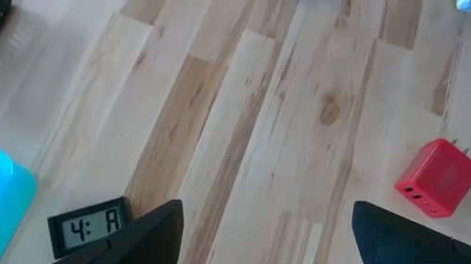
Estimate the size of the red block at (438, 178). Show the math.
True size ≈ 6.3 cm
Edges: (417, 207), (460, 149)
Size in pixels = √((460 − 417)² + (207 − 149)²) = 72 px
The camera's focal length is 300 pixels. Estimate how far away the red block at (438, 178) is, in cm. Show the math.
Distance = focal length × true size ÷ size in pixels = 300 × 6.3 ÷ 72 = 26.2 cm
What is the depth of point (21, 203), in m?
0.24
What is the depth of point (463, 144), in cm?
29.5
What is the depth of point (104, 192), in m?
0.26
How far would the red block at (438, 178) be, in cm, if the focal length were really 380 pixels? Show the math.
Distance = focal length × true size ÷ size in pixels = 380 × 6.3 ÷ 72 = 33.2 cm
